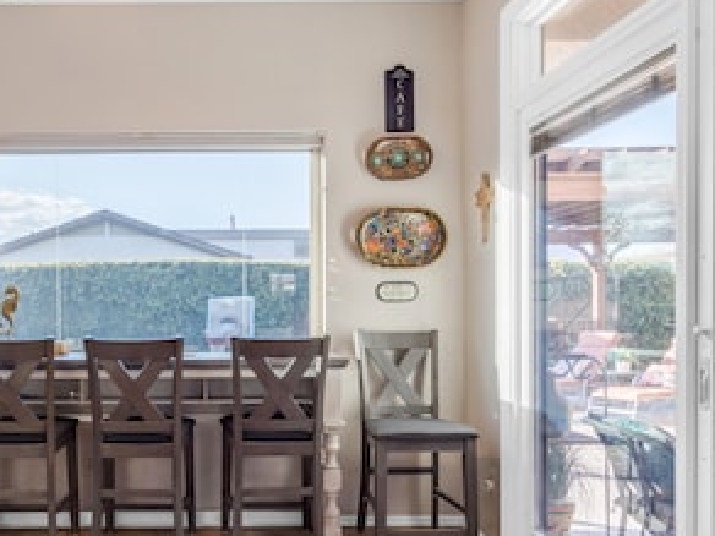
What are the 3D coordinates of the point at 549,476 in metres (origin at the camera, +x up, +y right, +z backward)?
(-0.88, 0.77, -3.14)

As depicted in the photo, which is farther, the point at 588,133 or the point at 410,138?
the point at 410,138

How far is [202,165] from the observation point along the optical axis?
12.8ft

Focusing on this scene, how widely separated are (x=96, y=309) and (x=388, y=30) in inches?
86.3

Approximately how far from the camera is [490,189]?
3.62 metres

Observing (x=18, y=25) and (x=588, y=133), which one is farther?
(x=18, y=25)

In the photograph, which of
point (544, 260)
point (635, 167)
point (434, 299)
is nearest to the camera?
point (635, 167)

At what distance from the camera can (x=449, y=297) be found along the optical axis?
3980 mm

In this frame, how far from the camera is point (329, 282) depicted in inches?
153

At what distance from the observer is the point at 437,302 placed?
397 centimetres

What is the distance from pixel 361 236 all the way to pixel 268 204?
0.55 meters

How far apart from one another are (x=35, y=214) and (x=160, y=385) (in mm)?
1237

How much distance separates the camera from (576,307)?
2965 mm

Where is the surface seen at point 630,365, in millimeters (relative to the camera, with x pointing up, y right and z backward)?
(-343, 892, -2626)

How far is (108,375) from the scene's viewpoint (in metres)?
3.17

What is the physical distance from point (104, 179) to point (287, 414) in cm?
172

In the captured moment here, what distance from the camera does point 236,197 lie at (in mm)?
3921

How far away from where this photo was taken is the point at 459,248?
4.00m

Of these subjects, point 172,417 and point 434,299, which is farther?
point 434,299

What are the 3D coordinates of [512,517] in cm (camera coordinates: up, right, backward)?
(-111, 66, -326)

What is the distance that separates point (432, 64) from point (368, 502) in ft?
7.78

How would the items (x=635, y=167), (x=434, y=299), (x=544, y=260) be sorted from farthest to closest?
(x=434, y=299) → (x=544, y=260) → (x=635, y=167)

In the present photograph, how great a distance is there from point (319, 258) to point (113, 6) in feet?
5.80
